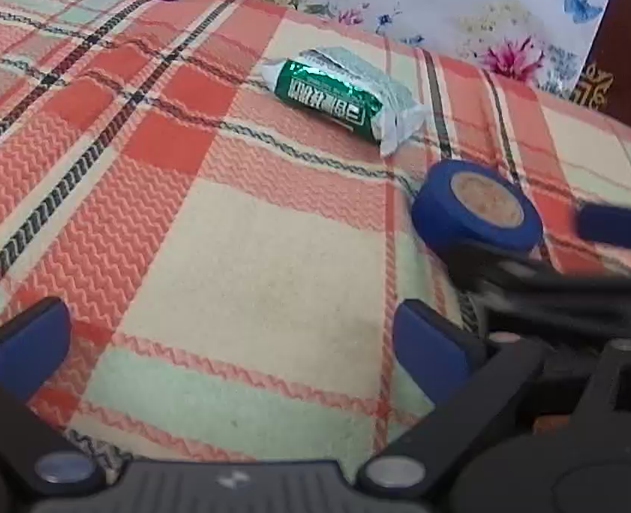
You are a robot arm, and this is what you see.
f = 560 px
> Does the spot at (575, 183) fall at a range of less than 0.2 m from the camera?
No
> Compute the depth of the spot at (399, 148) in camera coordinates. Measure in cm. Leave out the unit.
26.8
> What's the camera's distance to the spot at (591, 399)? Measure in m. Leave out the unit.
0.080
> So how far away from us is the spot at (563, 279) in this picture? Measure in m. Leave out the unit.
0.152
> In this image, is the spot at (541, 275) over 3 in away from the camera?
Yes
